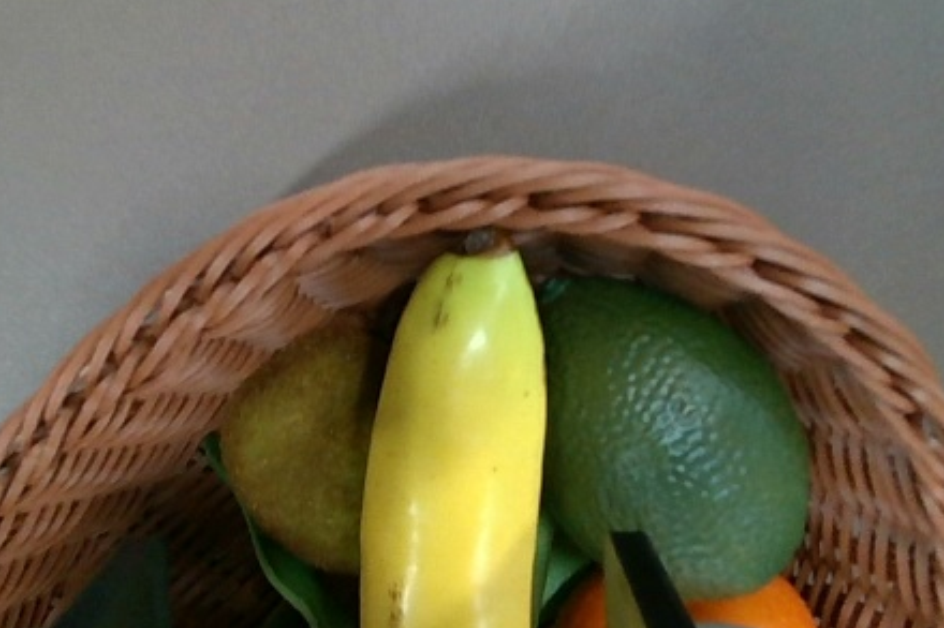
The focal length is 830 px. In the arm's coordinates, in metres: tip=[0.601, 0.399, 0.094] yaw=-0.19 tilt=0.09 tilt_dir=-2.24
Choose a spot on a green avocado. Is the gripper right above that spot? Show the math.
Green avocado: at (672, 425)
Where the gripper would land: (390, 533)
Offset right in the image ≈ 0.061 m
Offset up in the image ≈ 0.017 m
Image right, in the arm's axes = (cos(yaw), sin(yaw)) = (cos(-0.19), sin(-0.19)) = (0.982, -0.189)
Image up, in the arm's axes = (-sin(yaw), cos(yaw)) = (0.189, 0.982)
Move = offset right · image right + offset up · image up = 0.061 · (0.982, -0.189) + 0.017 · (0.189, 0.982) = (0.063, 0.005) m
New position = tip + move = (0.601, 0.399) + (0.063, 0.005) = (0.664, 0.404) m
Distance to move = √(0.063² + 0.005²) = 0.063 m
Lined up (within 0.02 m)? 0.063 ≥ 0.02, so no
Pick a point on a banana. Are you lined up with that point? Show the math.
Banana: at (460, 506)
Where the gripper would land: (390, 533)
Offset right in the image ≈ 0.014 m
Offset up in the image ≈ 0.006 m
Image right, in the arm's axes = (cos(yaw), sin(yaw)) = (cos(-0.19), sin(-0.19)) = (0.982, -0.189)
Image up, in the arm's axes = (-sin(yaw), cos(yaw)) = (0.189, 0.982)
Move = offset right · image right + offset up · image up = 0.014 · (0.982, -0.189) + 0.006 · (0.189, 0.982) = (0.015, 0.003) m
New position = tip + move = (0.601, 0.399) + (0.015, 0.003) = (0.616, 0.402) m
Distance to move = √(0.015² + 0.003²) = 0.015 m
Lined up (within 0.02 m)? 0.015 < 0.02, so yes
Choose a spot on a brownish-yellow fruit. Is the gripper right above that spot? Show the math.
Brownish-yellow fruit: at (299, 446)
Where the gripper would land: (390, 533)
Offset right in the image ≈ -0.025 m
Offset up in the image ≈ 0.005 m
Image right, in the arm's axes = (cos(yaw), sin(yaw)) = (cos(-0.19), sin(-0.19)) = (0.982, -0.189)
Image up, in the arm's axes = (-sin(yaw), cos(yaw)) = (0.189, 0.982)
Move = offset right · image right + offset up · image up = -0.025 · (0.982, -0.189) + 0.005 · (0.189, 0.982) = (-0.024, 0.010) m
New position = tip + move = (0.601, 0.399) + (-0.024, 0.010) = (0.577, 0.409) m
Distance to move = √((-0.024)² + 0.010²) = 0.026 m
Lined up (within 0.02 m)? 0.026 ≥ 0.02, so no
